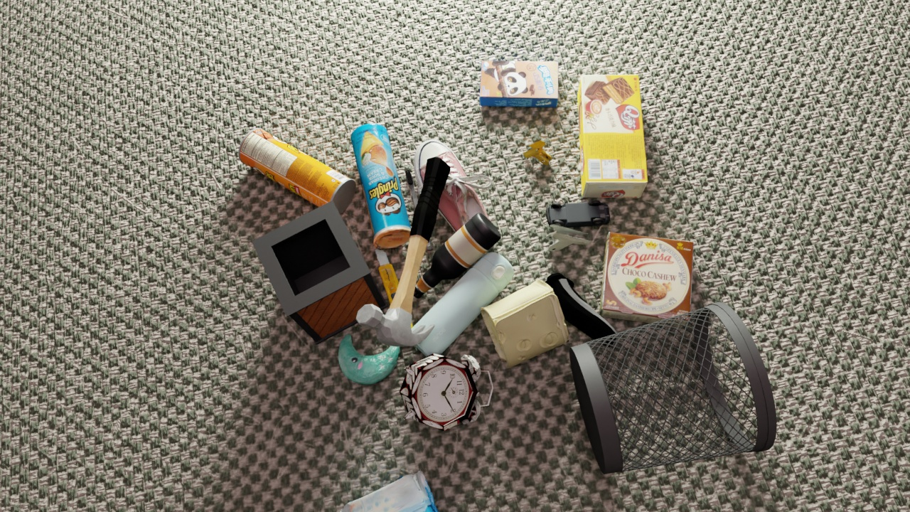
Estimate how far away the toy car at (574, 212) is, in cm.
116.1
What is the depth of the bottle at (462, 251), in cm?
111.1
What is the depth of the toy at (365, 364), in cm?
109.2
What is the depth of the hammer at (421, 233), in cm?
104.7
